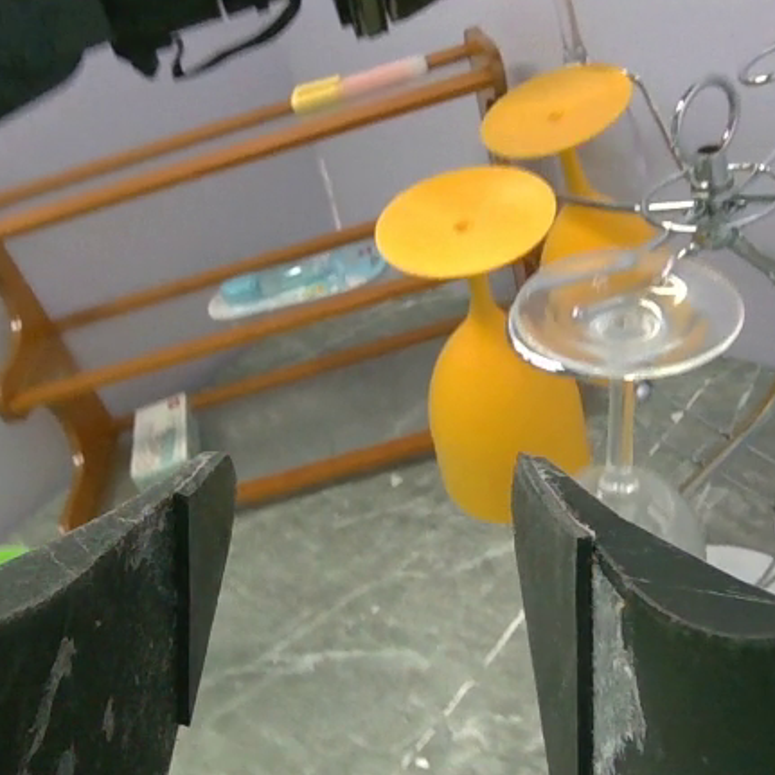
Prompt: Which way should the end effector shift to line up with the disc located at (470, 218), left or right?
Response: Right.

Prompt: How far does the hand need to go straight ahead to be even with the disc located at (470, 218)?
Response: About 179 mm.

